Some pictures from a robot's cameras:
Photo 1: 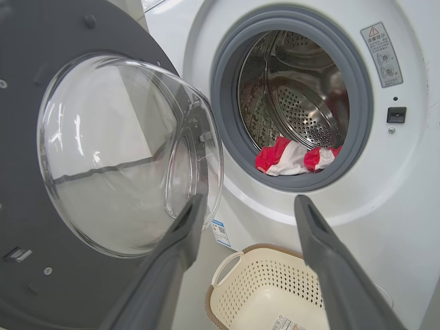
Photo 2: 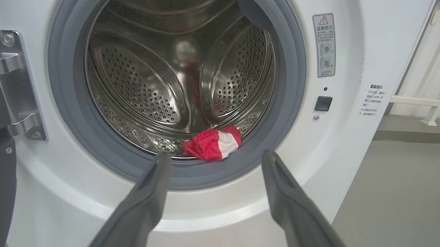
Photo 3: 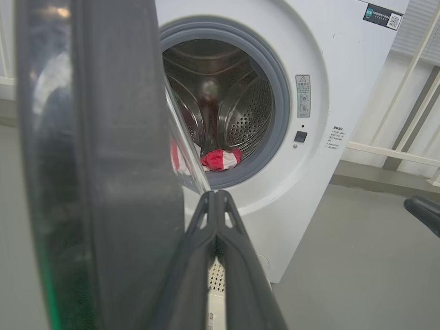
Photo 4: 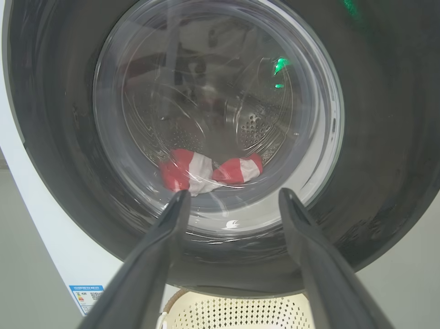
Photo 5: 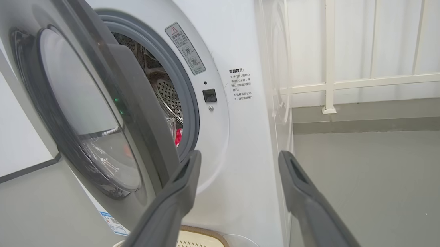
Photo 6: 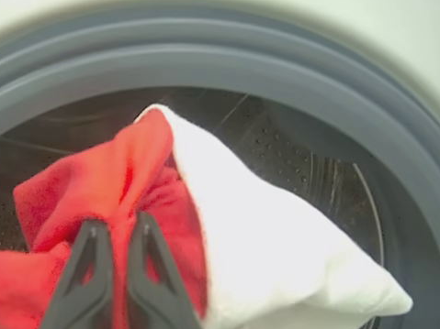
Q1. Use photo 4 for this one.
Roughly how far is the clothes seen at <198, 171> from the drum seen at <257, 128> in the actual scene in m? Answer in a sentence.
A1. They're about 0.149 meters apart.

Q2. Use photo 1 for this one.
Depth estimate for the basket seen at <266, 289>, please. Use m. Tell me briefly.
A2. 0.600 meters or so.

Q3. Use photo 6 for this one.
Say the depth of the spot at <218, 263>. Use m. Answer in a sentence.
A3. The spot at <218, 263> sits about 0.100 meters away.

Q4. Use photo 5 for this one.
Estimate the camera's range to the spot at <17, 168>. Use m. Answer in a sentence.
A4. It's 1.541 meters away.

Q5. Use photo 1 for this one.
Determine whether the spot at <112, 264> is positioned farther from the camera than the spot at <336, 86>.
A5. no

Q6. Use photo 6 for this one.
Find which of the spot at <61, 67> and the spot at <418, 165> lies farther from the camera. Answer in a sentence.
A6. The more distant is the spot at <418, 165>.

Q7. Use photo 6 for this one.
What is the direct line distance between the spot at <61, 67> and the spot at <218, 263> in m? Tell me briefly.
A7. 0.110 meters

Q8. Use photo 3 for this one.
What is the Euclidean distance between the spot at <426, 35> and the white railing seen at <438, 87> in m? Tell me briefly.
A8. Around 0.317 meters, point to point.

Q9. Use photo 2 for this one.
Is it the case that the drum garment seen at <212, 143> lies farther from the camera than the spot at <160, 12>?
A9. no

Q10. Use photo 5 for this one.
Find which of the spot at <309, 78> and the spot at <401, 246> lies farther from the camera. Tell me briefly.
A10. The spot at <309, 78>.

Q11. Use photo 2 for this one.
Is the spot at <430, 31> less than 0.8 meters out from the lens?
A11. no

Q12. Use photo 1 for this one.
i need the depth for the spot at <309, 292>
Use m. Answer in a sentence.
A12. The camera is 0.524 meters from the spot at <309, 292>.

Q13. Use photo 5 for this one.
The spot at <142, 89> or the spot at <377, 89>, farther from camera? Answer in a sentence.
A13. The farther one is the spot at <377, 89>.

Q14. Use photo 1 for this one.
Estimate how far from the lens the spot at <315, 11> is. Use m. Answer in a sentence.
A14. The depth is 0.319 meters.

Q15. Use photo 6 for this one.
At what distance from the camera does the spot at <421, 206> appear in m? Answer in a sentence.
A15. It's about 0.220 meters away.

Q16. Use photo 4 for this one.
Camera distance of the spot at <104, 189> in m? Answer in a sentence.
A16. It's 0.345 meters away.

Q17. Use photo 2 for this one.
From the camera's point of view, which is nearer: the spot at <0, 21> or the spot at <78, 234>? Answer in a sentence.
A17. It looks like the spot at <0, 21> is nearer.

